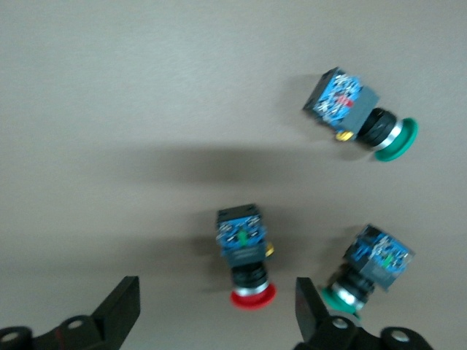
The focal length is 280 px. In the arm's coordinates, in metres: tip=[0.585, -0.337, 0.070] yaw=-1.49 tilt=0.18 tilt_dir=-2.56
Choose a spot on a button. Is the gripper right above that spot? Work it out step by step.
Button: pixel (245, 256)
Going straight down, the gripper lands at: (215, 229)
Error right in the picture ≈ 0.022 m
Error up in the picture ≈ -0.010 m
Picture right, in the arm's axes = (cos(yaw), sin(yaw)) = (cos(-1.49), sin(-1.49)) = (0.081, -0.997)
Picture up, in the arm's axes = (-sin(yaw), cos(yaw)) = (0.997, 0.081)
Move = error right × picture right + error up × picture up = 0.022 × (0.081, -0.997) + (-0.010) × (0.997, 0.081) = (-0.008, -0.023) m
Target = tip + move = (0.585, -0.337) + (-0.008, -0.023) = (0.577, -0.360) m
Length of the move = √((-0.008)² + (-0.023)²) = 0.024 m
Lined up (within 0.02 m)? 0.024 ≥ 0.02, so no
